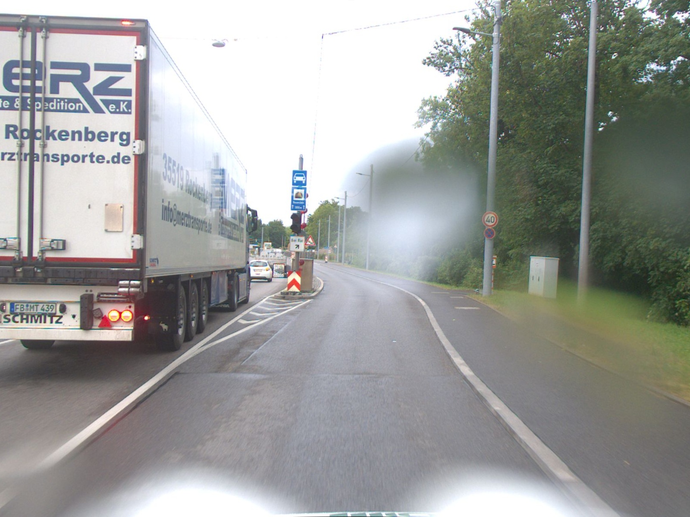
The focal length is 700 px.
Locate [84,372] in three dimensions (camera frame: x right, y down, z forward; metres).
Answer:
(-3.39, 1.42, 9.10)

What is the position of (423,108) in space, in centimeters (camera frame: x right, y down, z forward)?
(616, -1123, 5452)

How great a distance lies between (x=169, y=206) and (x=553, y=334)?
25.5 feet

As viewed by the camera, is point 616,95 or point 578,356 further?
point 616,95

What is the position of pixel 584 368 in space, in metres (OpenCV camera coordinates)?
(3.31, 1.45, 9.61)

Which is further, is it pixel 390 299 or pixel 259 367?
pixel 390 299

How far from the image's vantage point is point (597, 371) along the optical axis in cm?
938

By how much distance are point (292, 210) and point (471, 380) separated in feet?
62.0

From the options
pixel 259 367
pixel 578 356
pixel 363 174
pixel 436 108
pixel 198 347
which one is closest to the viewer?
pixel 259 367

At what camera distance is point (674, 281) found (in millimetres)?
24973

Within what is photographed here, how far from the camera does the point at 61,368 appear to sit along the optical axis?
30.6ft

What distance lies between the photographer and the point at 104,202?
7.38 metres

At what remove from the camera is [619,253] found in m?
27.4

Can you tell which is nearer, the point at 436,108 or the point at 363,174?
the point at 436,108

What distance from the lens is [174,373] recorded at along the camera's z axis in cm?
911

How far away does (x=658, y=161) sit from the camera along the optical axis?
2454 centimetres

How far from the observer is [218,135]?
571 inches

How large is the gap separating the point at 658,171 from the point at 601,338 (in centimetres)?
1394

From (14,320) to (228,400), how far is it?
241 cm

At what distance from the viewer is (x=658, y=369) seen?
9.09 metres

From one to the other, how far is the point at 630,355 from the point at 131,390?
7.30 m

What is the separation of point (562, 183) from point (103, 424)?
26.9m

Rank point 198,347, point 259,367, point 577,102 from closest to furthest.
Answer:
point 259,367 < point 198,347 < point 577,102
